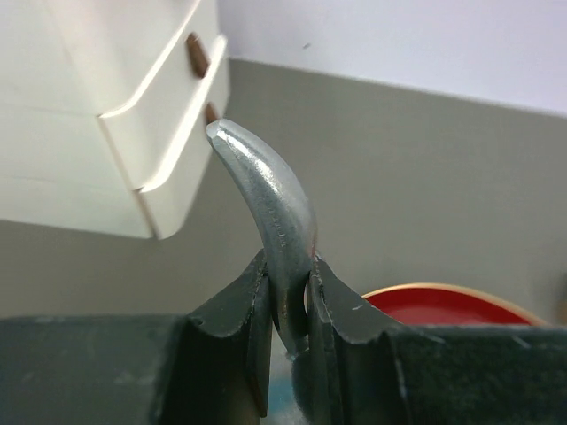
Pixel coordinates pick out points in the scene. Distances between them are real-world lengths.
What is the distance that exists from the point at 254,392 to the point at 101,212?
11.77 inches

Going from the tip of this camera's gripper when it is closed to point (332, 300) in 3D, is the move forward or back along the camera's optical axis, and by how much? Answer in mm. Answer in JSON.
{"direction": "back", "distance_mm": 58}

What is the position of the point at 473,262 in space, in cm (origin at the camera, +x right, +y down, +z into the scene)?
(19.5, 5.2, 36.1)

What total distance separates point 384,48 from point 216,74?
0.26m

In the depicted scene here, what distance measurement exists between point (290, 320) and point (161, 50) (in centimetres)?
24.7

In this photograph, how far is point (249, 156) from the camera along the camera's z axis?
95mm

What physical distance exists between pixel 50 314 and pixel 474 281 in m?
0.40

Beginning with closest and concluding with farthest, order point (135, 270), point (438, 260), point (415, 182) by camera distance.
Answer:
point (135, 270) < point (438, 260) < point (415, 182)

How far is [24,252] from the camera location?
0.33 meters

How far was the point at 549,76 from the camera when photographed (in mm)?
498

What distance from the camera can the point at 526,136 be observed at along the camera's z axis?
1.625 feet

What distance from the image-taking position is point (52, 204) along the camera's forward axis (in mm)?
317

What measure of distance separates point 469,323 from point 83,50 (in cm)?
36.5

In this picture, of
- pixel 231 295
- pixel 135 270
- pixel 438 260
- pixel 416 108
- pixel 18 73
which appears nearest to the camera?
pixel 231 295

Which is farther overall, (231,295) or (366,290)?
(366,290)

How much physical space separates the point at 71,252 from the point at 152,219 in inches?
3.58

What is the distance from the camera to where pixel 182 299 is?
0.31 m

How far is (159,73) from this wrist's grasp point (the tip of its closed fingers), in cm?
20.6

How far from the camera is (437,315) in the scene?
319mm

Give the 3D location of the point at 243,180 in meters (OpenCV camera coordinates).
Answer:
(-0.013, -0.009, 0.098)

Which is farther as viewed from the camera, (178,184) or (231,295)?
(178,184)

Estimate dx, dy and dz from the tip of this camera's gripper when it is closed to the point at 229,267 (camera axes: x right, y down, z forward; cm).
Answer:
(-5.8, 3.4, 18.7)

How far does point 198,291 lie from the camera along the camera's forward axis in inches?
12.57

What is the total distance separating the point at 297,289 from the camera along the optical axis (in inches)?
4.52

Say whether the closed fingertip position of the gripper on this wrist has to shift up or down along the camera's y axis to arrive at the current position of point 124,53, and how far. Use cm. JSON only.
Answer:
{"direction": "up", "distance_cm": 12.4}

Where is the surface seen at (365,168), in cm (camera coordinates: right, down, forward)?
(9.6, -5.5, 43.0)

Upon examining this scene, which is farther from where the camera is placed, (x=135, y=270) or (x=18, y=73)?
(x=135, y=270)
